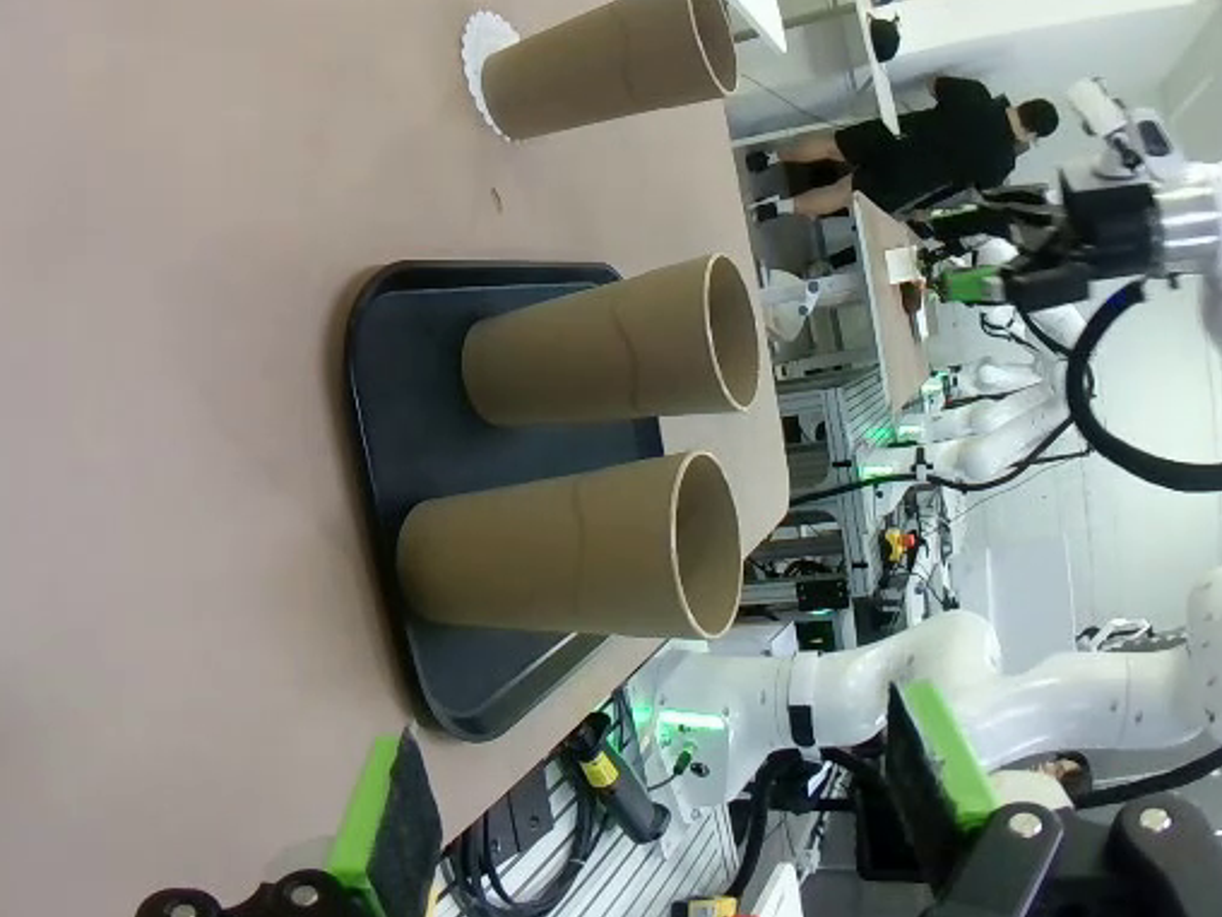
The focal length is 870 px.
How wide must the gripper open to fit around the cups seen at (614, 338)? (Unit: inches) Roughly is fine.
about 3 in

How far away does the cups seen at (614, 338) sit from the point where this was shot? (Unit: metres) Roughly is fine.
about 0.45 m

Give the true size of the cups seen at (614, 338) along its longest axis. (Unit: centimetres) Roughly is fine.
about 17 cm

